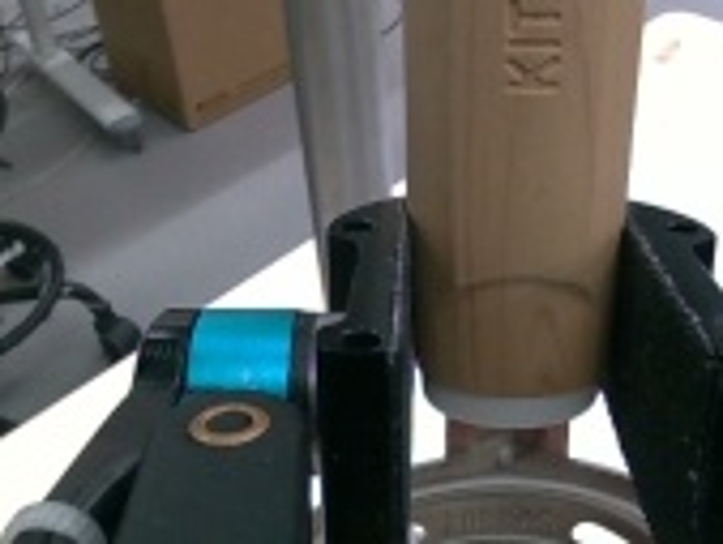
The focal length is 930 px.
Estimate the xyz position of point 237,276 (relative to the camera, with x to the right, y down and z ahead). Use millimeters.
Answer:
(-201, 6, 1546)

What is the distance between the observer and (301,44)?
6.92 inches

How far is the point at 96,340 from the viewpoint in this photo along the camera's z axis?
146.4 cm

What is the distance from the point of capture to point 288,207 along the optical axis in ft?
5.490

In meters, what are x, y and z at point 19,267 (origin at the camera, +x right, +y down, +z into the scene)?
(-0.523, -0.008, 1.465)

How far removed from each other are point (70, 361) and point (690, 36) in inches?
40.82

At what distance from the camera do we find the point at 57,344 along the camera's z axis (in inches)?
57.63

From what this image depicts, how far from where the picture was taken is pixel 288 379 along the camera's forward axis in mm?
81

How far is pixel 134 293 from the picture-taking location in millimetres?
1536

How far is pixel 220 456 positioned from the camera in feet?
0.224

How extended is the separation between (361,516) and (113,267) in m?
1.566

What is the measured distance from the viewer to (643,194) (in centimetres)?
58.6

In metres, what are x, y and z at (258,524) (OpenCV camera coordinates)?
(-0.007, 0.016, 0.061)

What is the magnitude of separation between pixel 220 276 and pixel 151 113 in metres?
0.551

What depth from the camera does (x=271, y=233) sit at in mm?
1622
